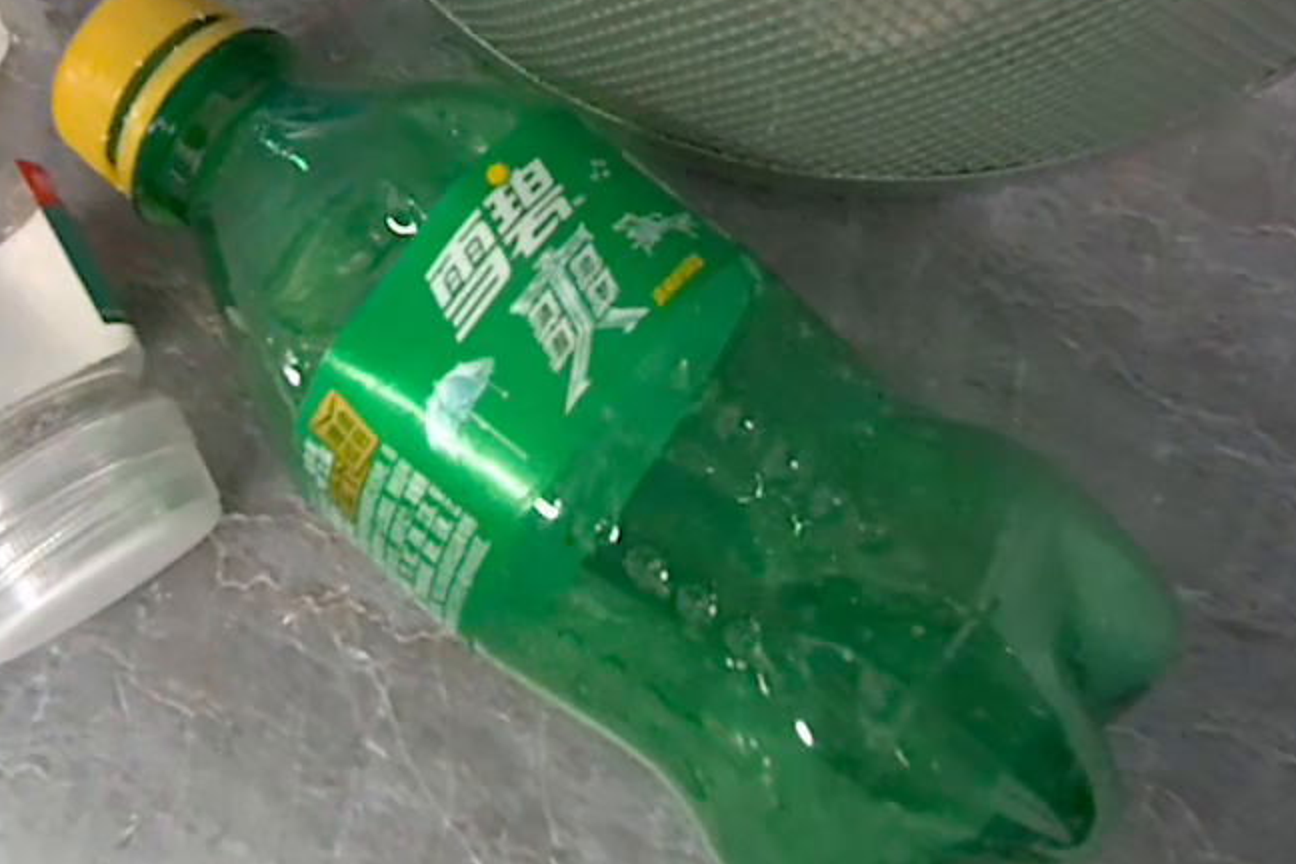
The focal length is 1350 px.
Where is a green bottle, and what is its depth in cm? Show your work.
Location: (635, 459)
Edge pixels: (434, 613), (747, 252)
Size in the image = √((747 - 434)² + (613 - 252)²) = 478 px
Physical size ≈ 5.6 cm
Depth = focal length · physical size / size in the image = 1350 · 5.6 / 478 = 15.8 cm
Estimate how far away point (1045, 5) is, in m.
0.136
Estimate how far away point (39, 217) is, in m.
0.203
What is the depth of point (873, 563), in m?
0.155
